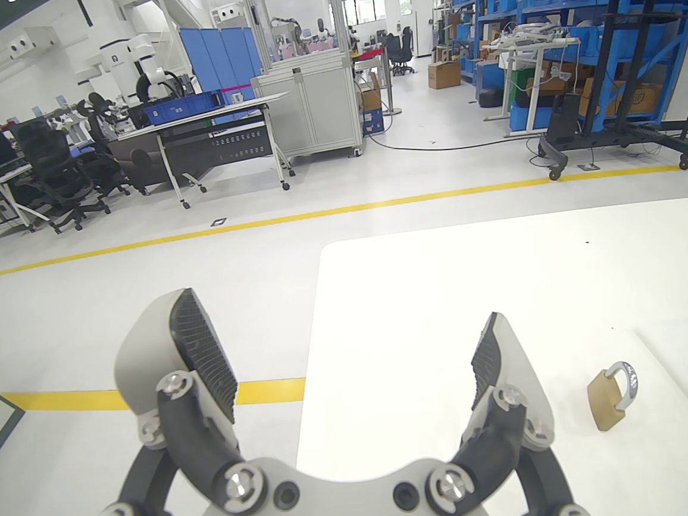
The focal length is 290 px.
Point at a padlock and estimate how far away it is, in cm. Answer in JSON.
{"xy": [611, 398], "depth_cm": 23.1}
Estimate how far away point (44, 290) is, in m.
2.217
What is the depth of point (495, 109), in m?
3.510
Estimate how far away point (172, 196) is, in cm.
326.1
